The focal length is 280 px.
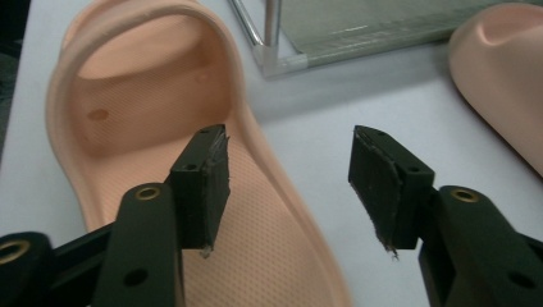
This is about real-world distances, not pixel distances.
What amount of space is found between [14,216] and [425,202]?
0.629 ft

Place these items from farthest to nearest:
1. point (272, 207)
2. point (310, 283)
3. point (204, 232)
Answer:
point (272, 207) → point (310, 283) → point (204, 232)

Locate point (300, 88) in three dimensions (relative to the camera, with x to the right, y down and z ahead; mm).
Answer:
(21, -47, 202)

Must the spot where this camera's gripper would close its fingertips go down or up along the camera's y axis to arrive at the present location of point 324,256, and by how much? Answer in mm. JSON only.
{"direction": "down", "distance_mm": 49}

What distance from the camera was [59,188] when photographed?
0.154m

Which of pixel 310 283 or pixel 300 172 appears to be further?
pixel 300 172

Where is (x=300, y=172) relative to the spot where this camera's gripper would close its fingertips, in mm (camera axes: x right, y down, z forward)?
(7, 9, 53)

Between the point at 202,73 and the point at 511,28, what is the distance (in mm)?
226

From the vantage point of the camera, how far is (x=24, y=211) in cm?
14.6

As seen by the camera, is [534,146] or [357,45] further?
[357,45]

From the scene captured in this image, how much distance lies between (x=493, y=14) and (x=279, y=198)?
0.672ft

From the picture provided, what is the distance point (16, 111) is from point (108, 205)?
0.365ft

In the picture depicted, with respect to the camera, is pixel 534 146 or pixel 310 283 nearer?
pixel 310 283

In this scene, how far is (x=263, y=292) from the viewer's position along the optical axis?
11.9cm

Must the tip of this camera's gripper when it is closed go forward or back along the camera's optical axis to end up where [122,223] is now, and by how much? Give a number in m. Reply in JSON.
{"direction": "back", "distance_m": 0.048}

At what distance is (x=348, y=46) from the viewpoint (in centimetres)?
21.8

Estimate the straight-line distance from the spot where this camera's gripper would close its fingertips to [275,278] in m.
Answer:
0.055

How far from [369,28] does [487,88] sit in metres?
0.108

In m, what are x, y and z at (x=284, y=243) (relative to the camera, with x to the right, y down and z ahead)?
(0.006, 0.042, 0.131)

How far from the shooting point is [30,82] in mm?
198

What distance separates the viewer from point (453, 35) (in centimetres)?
21.2

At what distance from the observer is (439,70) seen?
220 mm

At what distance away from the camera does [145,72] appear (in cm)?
16.7

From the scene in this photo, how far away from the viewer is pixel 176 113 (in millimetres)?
169

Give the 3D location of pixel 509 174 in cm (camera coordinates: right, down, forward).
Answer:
(14.6, 1.3, 17.0)

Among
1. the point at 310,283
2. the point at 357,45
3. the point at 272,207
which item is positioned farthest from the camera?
the point at 357,45

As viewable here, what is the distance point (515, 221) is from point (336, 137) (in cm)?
10.9
